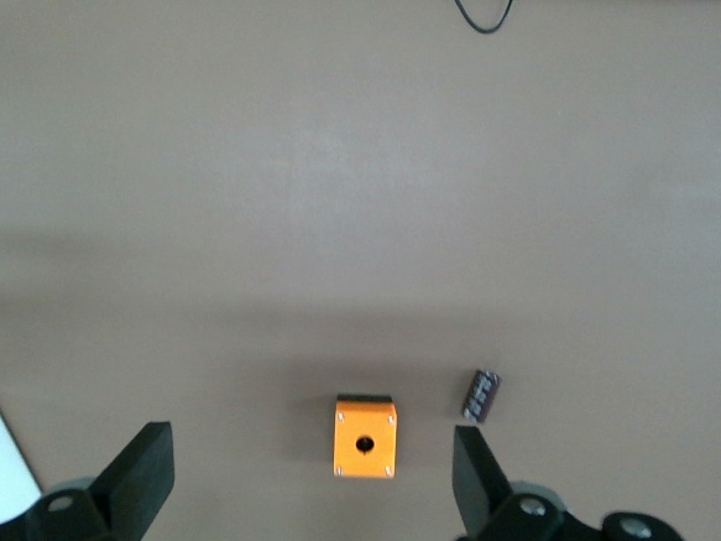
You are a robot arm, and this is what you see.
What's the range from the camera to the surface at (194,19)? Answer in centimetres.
57.6 centimetres
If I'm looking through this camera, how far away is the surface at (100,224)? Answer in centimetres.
59.7 centimetres
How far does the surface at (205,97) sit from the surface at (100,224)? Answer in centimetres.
21.0 centimetres
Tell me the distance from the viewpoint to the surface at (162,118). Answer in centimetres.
58.7 centimetres
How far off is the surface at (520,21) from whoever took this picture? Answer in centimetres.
58.4 centimetres
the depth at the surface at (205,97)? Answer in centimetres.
58.5 centimetres
